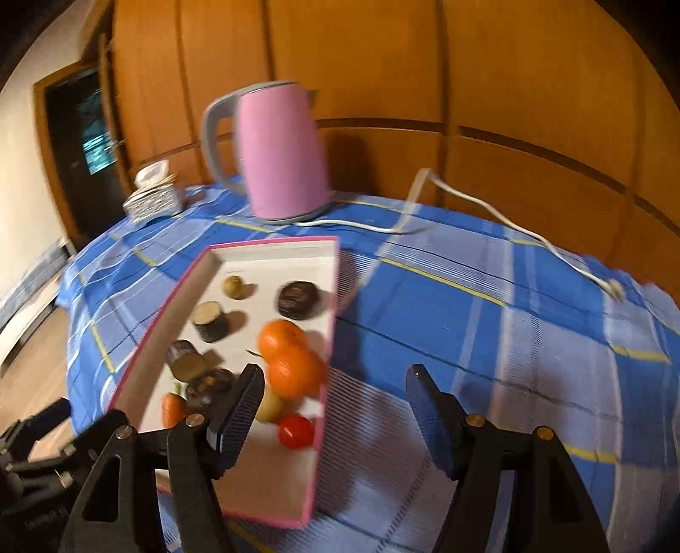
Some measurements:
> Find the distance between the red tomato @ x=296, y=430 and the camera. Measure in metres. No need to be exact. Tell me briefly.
Close to 0.15m.
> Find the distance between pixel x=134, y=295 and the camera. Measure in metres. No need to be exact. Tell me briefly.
Close to 0.32m.
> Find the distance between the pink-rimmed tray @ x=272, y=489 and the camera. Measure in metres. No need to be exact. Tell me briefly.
Close to 0.14m.
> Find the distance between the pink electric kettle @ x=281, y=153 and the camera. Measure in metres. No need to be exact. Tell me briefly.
Close to 0.35m.
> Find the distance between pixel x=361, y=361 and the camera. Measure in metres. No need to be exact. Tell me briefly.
Close to 0.22m.
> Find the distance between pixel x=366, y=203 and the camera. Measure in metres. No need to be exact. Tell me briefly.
Close to 0.46m.
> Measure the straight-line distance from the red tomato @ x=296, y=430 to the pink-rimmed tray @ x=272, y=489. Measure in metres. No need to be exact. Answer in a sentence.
They're about 0.05m apart.
